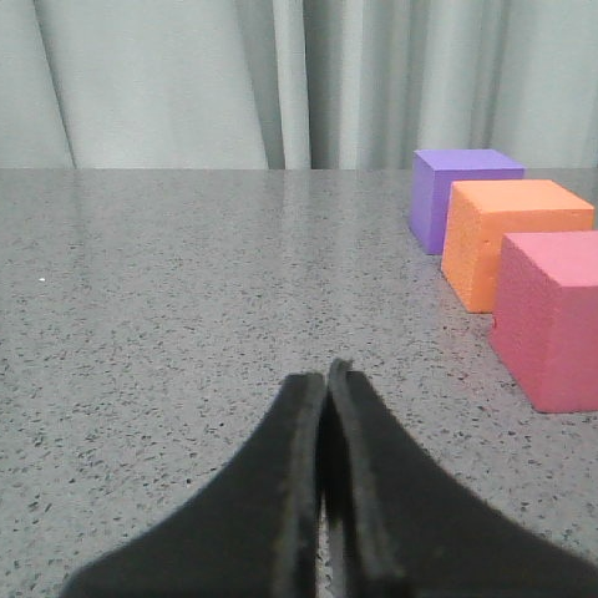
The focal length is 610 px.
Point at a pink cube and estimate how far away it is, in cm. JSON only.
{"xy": [594, 310], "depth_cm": 23.8}
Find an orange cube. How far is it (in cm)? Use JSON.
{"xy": [487, 211], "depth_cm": 32.0}
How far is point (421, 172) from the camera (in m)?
0.432
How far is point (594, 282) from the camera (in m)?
0.237
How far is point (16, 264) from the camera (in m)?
0.400
